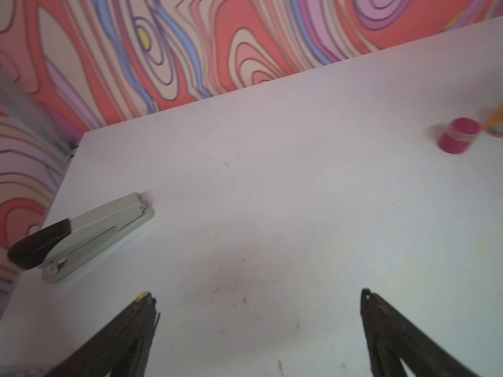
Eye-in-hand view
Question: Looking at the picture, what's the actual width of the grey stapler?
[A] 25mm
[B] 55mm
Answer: B

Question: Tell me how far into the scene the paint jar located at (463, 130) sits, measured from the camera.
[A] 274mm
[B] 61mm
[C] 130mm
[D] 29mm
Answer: A

